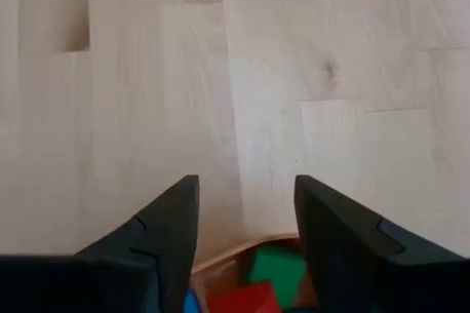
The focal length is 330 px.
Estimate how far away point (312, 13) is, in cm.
24.3
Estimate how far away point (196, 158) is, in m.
0.218
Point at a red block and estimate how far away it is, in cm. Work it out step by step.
Pixel: (248, 299)
Edges: (207, 297), (274, 297)
Apparent size = 274 - 207 = 67 px
Physical size ≈ 3.8 cm
Distance = focal length * physical size / apparent size = 330 * 3.8 / 67 = 18.7 cm
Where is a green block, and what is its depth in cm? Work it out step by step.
Pixel: (278, 265)
Edges: (252, 268), (300, 284)
Apparent size = sqrt((300 - 252)^2 + (284 - 268)^2) = 51 px
Physical size ≈ 3.0 cm
Distance = focal length * physical size / apparent size = 330 * 3.0 / 51 = 19.4 cm
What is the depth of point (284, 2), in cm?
24.2
